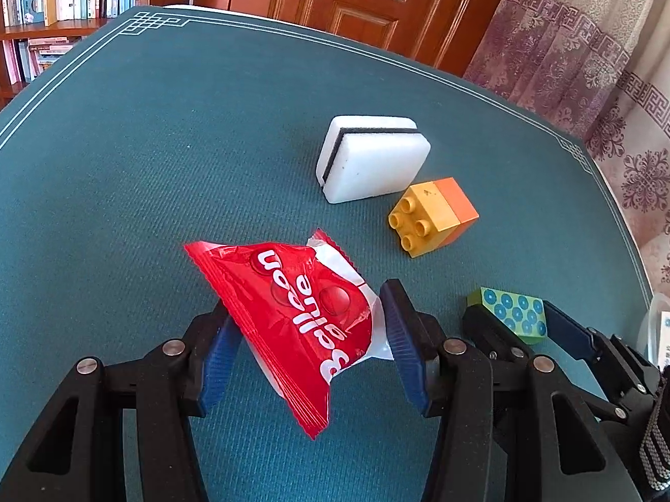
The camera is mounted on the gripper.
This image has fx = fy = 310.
estimated width of the white sponge at (369, 156): 65 mm.
nearer of the red balloon-glue packet at (310, 318) and the green studded brick at (522, 314): The red balloon-glue packet.
range to the yellow-orange block at (431, 213): 162 mm.
range to the white sponge at (369, 156): 166 mm.
